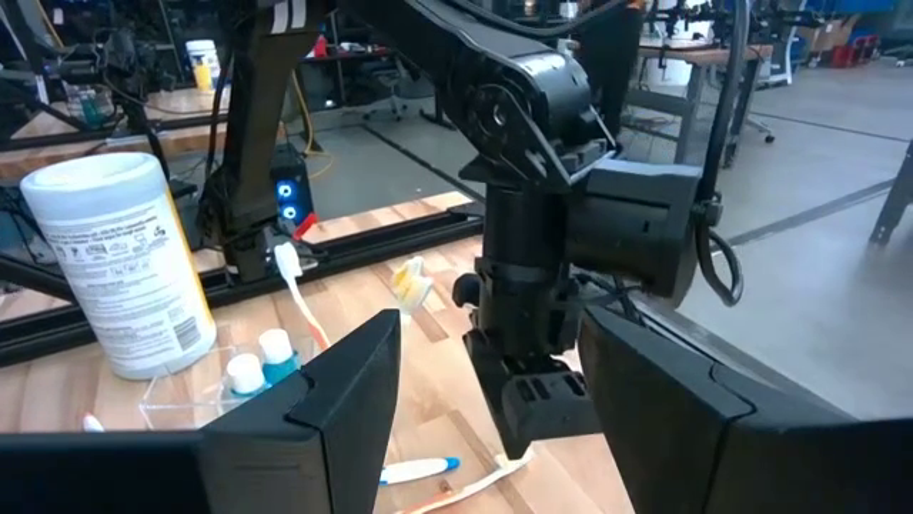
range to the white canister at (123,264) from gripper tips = 441 millimetres
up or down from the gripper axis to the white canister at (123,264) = down
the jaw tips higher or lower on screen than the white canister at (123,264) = lower
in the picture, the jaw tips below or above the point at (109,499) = above
